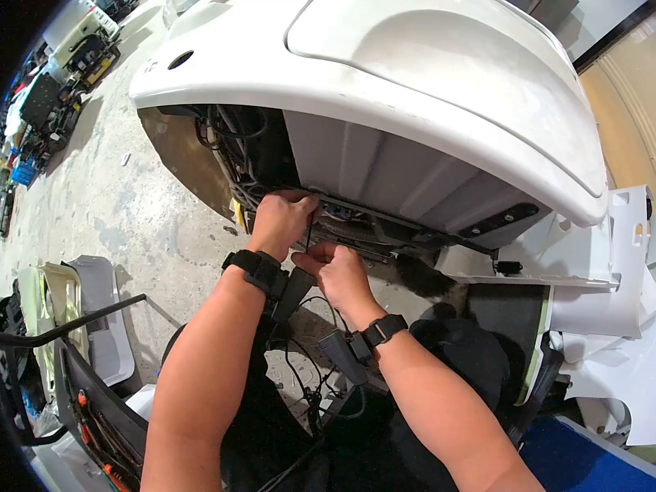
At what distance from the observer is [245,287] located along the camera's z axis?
0.244 meters

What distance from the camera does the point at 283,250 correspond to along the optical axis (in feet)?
0.943

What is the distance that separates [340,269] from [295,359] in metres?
0.518

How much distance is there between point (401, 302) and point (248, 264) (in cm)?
59.0

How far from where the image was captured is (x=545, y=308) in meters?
0.448

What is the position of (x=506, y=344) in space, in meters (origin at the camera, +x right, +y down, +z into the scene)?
(0.459, 0.257, 0.503)

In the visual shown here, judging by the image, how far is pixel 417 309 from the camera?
73.4 cm

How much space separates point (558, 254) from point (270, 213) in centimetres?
62.4

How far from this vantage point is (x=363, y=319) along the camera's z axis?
0.907 feet

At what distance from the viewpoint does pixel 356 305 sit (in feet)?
0.926

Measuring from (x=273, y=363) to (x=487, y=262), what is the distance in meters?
0.686

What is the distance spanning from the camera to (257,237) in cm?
26.9

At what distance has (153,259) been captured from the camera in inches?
29.27

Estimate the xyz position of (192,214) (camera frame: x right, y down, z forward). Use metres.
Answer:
(-0.451, -0.108, 0.752)

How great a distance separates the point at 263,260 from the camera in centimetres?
26.1

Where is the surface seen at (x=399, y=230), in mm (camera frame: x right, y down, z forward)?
(122, -27, 421)

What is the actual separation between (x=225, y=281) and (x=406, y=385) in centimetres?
21.9
